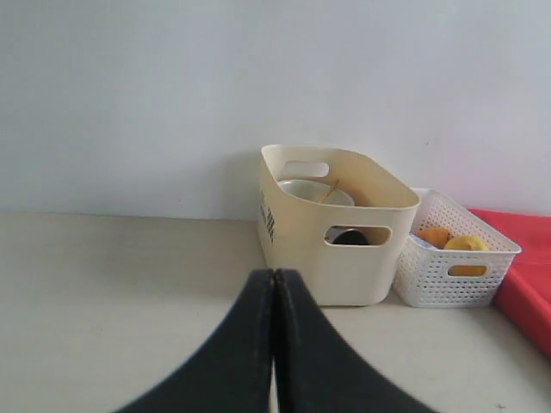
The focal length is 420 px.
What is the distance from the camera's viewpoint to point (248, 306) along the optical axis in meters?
0.09

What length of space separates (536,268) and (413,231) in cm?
18.8

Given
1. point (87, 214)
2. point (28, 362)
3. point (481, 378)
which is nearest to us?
point (28, 362)

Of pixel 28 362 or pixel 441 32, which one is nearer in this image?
pixel 28 362

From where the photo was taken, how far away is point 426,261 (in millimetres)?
516

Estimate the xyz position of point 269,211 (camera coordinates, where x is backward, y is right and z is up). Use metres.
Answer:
(-0.556, -0.005, -0.032)

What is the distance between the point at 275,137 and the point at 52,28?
345 mm

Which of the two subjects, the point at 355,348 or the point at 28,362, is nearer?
the point at 28,362

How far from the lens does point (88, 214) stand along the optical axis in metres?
0.68

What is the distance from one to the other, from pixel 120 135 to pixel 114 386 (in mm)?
376

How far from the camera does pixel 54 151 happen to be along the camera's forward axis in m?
0.64

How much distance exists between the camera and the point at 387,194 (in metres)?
0.59

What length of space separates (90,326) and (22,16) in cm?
41.4

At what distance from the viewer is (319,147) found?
688 mm

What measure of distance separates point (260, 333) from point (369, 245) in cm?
46.0

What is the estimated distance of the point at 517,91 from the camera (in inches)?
27.71

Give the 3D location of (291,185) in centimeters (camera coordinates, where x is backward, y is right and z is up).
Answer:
(-68.0, 2.8, 0.3)

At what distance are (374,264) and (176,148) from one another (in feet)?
1.14

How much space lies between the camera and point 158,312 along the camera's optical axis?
48.0 centimetres

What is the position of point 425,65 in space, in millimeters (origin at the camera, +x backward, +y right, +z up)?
(-664, 236, 189)

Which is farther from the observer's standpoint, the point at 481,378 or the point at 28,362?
the point at 481,378

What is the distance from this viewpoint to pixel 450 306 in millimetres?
550

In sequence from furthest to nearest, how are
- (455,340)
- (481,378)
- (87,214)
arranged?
(87,214) → (455,340) → (481,378)
